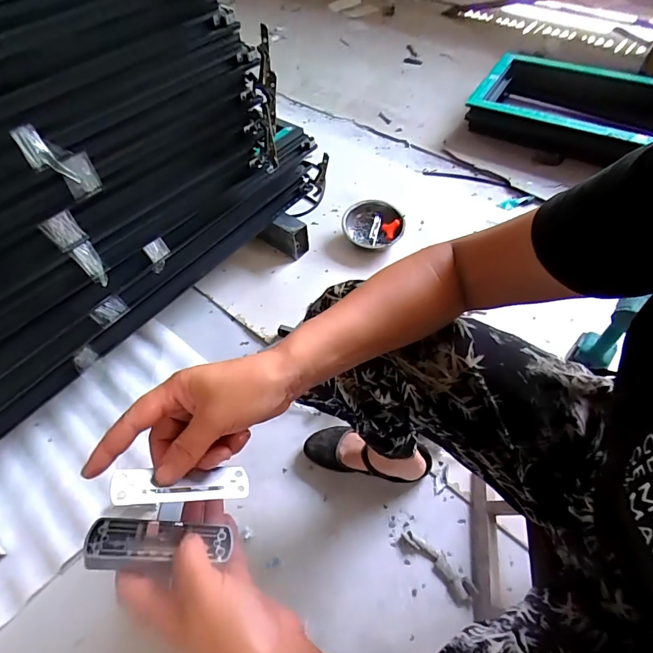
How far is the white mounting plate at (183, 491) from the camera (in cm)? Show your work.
Opposite edges: (109, 488), (249, 482)
True size ≈ 10.3 cm
Size in pixels = sqrt((249 - 109)^2 + (488 - 482)^2) = 140 px
Focal length ≈ 410 px
Distance from the camera = focal length * true size / size in pixels = 410 * 10.3 / 140 = 30.2 cm
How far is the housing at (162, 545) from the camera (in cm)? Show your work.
Opposite edges: (84, 542), (232, 548)
True size ≈ 10.9 cm
Size in pixels = sqrt((232 - 84)^2 + (548 - 542)^2) = 148 px
Distance from the camera = focal length * true size / size in pixels = 410 * 10.9 / 148 = 30.2 cm
